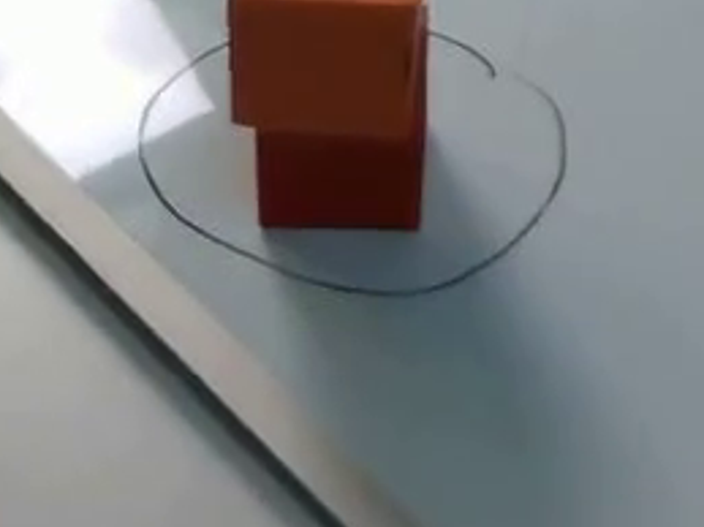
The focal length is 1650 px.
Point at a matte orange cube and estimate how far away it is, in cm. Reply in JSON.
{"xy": [327, 9], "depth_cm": 43.6}
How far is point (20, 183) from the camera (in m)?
0.538
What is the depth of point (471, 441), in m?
0.463
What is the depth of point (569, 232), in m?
0.511
